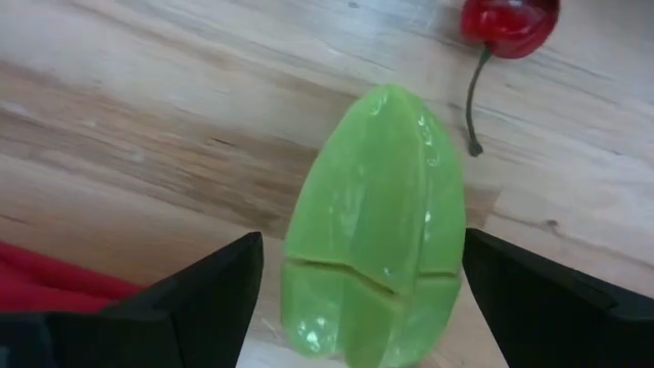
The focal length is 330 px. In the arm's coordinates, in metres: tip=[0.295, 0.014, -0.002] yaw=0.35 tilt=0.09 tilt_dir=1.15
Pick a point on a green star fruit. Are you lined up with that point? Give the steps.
Green star fruit: pixel (373, 225)
Spot straight below the gripper: (361, 244)
Error right in the image ≈ 0.000 m
Error up in the image ≈ 0.016 m
Image right, in the arm's axes = (cos(yaw), sin(yaw)) = (cos(0.35), sin(0.35)) = (0.939, 0.343)
Image up, in the arm's axes = (-sin(yaw), cos(yaw)) = (-0.343, 0.939)
Move = error right * image right + error up * image up = 0.000 * (0.939, 0.343) + 0.016 * (-0.343, 0.939) = (-0.005, 0.015) m
Goal = tip + move = (0.295, 0.014) + (-0.005, 0.015) = (0.290, 0.029) m
Distance to move = sqrt((-0.005)^2 + 0.015^2) = 0.016 m
Lined up (within 0.02 m)? 0.016 < 0.02, so yes
